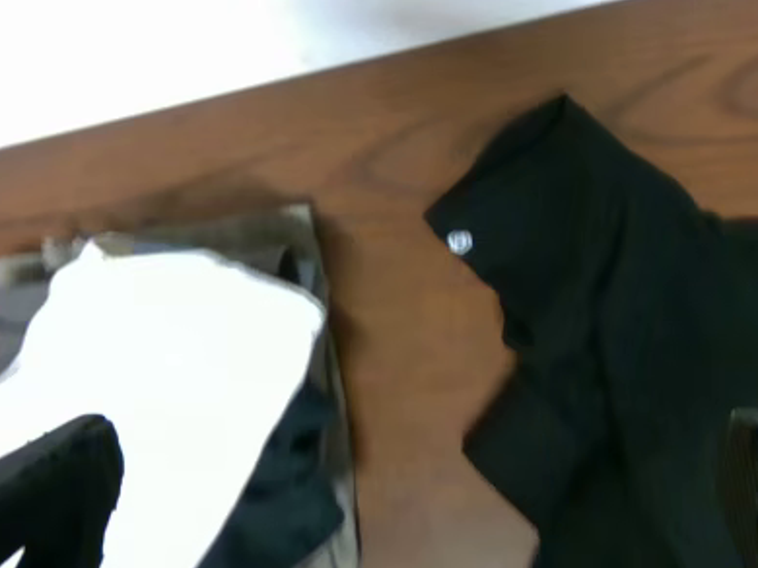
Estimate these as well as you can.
* **the grey garment @ <265, 240> depth along approach from fingertips:** 35.7 cm
* **the grey garment @ <265, 240> lateral offset from jaws:** left: 11.7 cm
